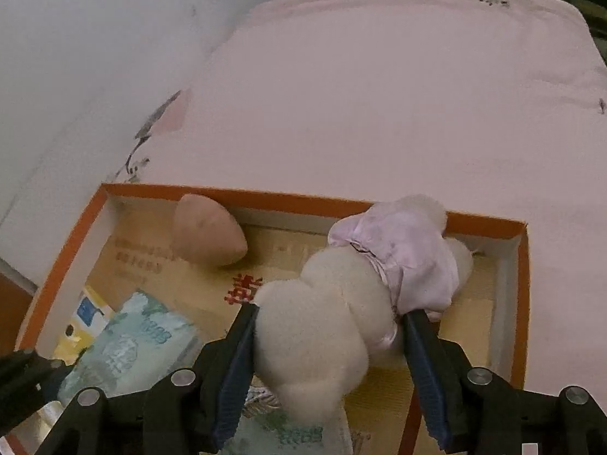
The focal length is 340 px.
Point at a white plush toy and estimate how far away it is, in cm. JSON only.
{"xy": [387, 263], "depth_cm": 11.5}
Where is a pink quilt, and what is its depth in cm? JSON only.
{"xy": [384, 91], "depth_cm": 27.2}
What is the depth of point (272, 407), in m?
0.115
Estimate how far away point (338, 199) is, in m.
0.165
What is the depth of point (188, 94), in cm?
35.9
